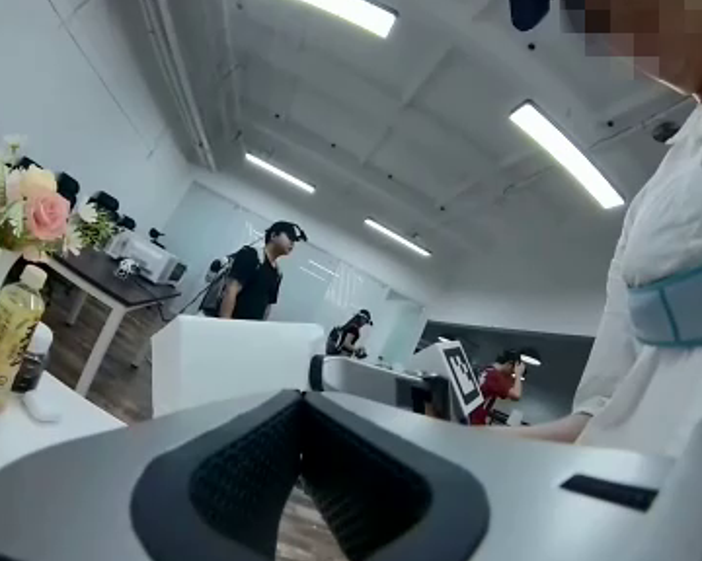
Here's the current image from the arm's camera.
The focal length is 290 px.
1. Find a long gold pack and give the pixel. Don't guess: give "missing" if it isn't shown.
missing
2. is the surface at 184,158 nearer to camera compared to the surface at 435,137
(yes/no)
No
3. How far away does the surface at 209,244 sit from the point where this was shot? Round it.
4.8 m
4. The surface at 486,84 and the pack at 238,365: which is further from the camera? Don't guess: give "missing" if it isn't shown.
The surface at 486,84
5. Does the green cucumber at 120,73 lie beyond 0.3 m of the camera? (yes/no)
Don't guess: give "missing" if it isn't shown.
missing
